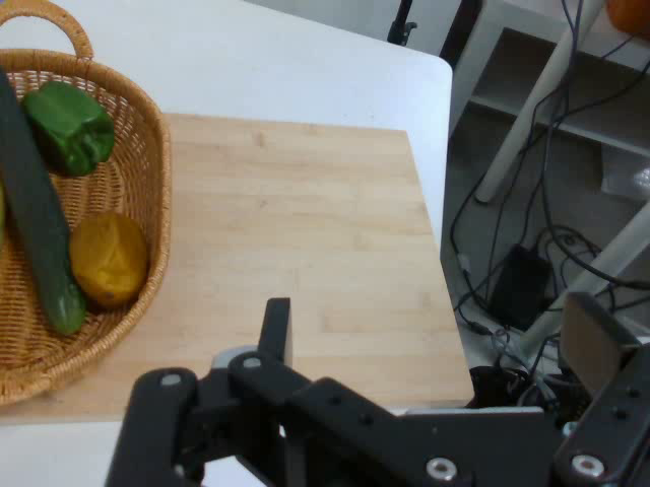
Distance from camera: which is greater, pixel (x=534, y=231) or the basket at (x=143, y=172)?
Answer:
pixel (x=534, y=231)
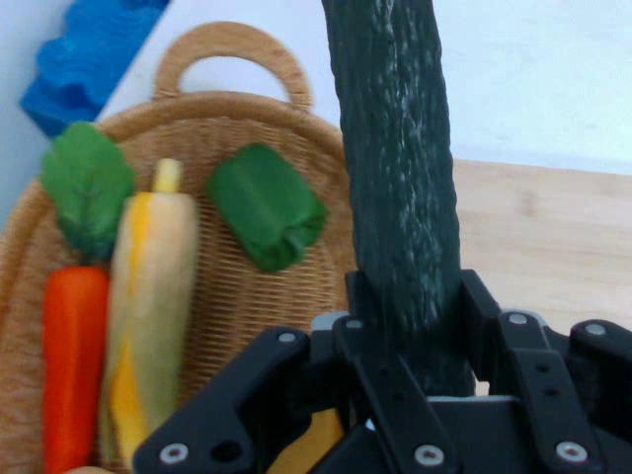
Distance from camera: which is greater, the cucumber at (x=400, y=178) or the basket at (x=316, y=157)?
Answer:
basket
